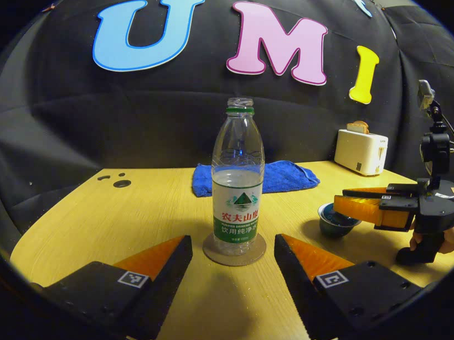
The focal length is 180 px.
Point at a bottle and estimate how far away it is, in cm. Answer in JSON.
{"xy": [237, 176], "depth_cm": 18.1}
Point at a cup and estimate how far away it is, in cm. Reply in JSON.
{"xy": [334, 221], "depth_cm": 22.4}
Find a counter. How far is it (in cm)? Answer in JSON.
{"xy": [140, 220], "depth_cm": 28.1}
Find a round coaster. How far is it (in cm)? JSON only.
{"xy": [234, 260], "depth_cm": 20.6}
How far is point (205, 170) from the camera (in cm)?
48.4
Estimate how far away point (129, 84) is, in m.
0.394
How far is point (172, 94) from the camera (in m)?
0.439
